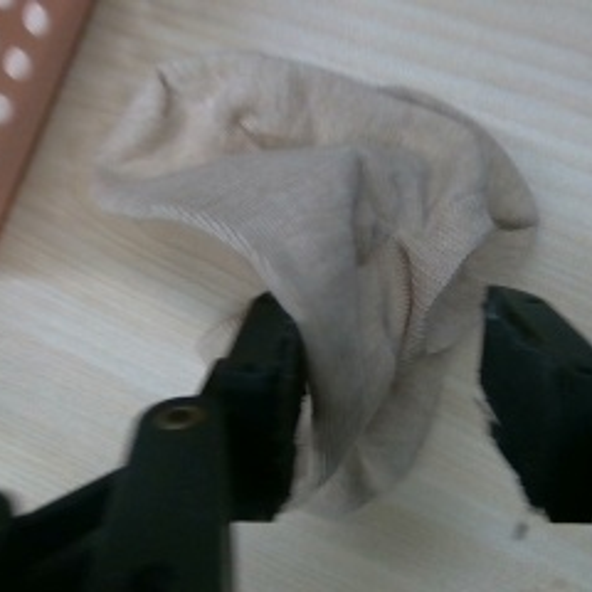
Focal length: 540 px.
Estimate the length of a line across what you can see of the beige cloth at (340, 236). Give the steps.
Physical size ≈ 12.3 cm
Opposite edges: (223, 55), (437, 386)
Size in the image = √((437 - 223)² + (386 - 55)²) = 394 px
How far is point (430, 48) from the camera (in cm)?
17.4
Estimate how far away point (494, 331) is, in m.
0.094
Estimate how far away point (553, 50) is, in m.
0.171
